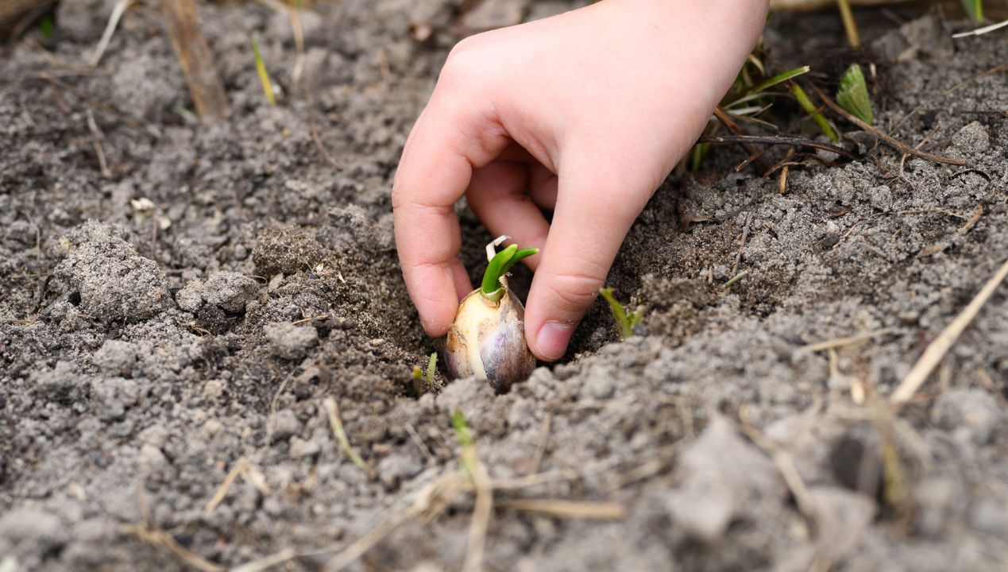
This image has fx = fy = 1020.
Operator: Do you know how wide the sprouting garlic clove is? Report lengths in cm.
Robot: 2.1
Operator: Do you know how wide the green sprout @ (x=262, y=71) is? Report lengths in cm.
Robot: 0.4
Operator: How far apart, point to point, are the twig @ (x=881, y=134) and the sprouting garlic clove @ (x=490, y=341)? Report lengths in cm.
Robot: 11.9
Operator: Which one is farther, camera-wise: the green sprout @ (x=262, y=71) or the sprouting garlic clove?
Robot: green sprout
